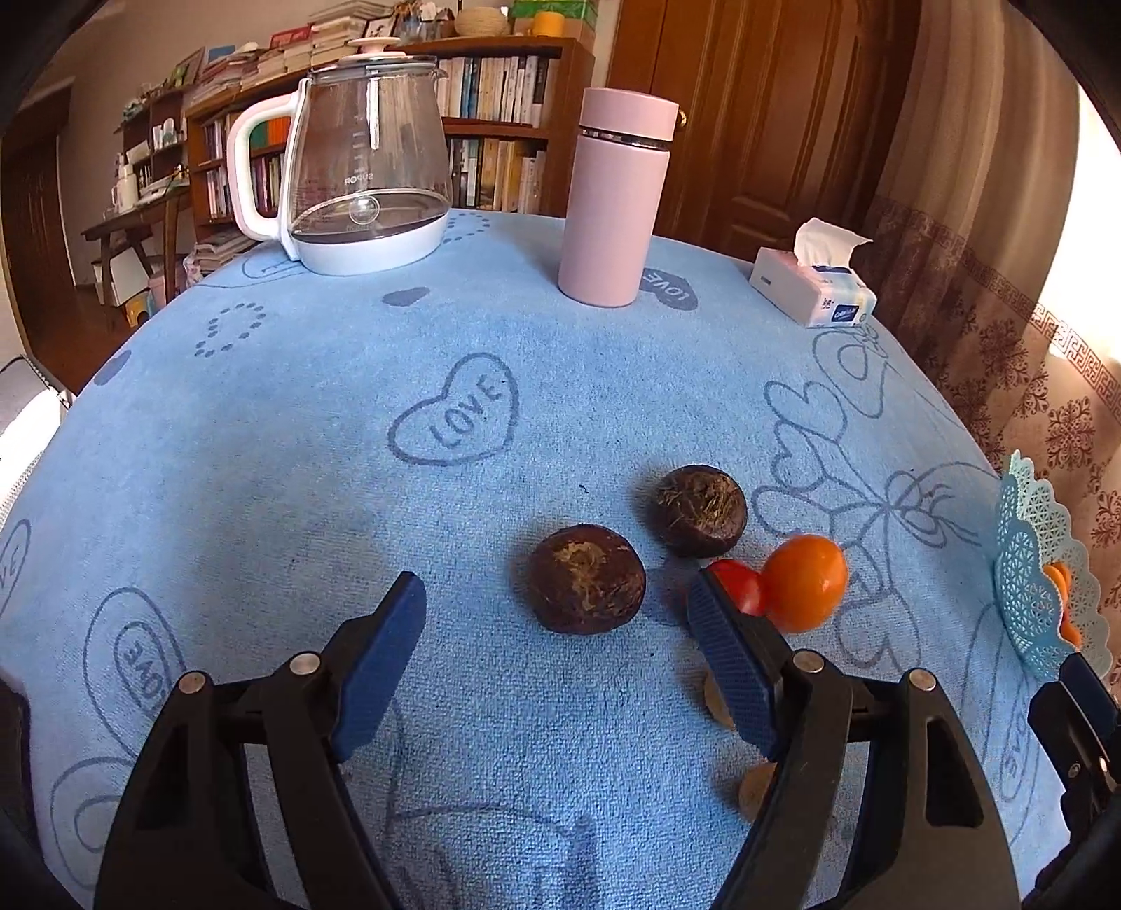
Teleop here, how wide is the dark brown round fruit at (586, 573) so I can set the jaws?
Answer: I'd put it at 3.7 centimeters.
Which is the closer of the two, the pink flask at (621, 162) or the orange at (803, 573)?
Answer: The orange is nearer.
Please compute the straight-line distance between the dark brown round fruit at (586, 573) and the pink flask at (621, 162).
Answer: Approximately 24.4 centimeters.
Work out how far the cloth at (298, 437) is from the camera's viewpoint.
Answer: I'd say 17.4 centimeters.
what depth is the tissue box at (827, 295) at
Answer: Close to 32.2 centimeters.
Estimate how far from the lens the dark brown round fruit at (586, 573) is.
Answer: That's 13.2 centimeters.
